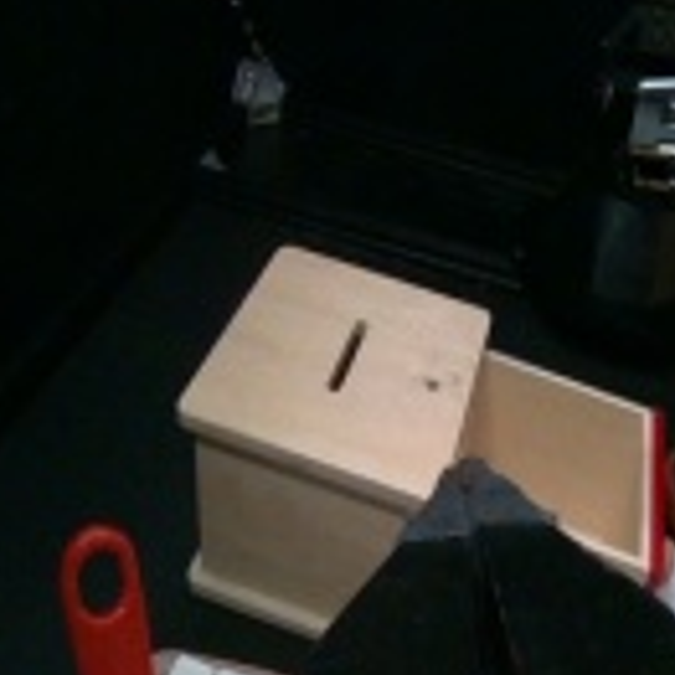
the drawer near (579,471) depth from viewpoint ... 54.8 centimetres
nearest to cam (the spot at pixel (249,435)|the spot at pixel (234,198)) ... The spot at pixel (249,435)
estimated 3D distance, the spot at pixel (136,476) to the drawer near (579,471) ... 29.7 centimetres
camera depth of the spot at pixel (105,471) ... 54.1 centimetres
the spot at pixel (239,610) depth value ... 48.1 centimetres
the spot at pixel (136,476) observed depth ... 54.1 centimetres
